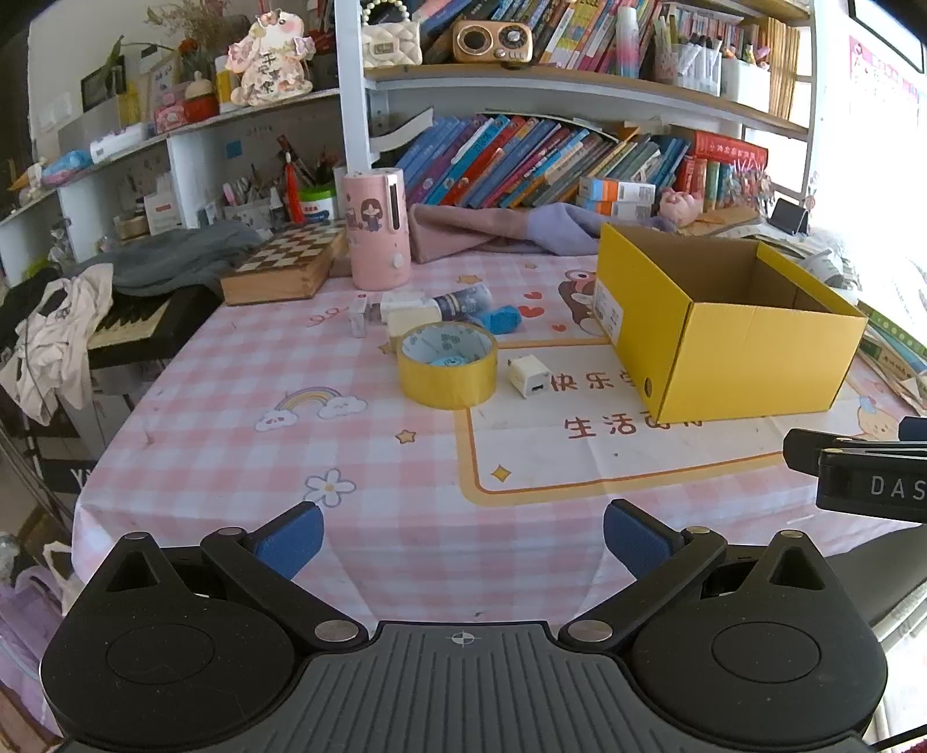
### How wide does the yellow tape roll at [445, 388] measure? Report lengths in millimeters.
Somewhere near 84mm.

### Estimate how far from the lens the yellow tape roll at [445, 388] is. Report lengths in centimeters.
It's about 36.1cm away.

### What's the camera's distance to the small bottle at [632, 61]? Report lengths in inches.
I'd estimate 22.5in.

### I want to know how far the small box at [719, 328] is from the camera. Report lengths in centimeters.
Estimated at 28.4cm.

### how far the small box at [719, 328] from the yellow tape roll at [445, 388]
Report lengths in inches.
Roughly 8.9in in a straight line.

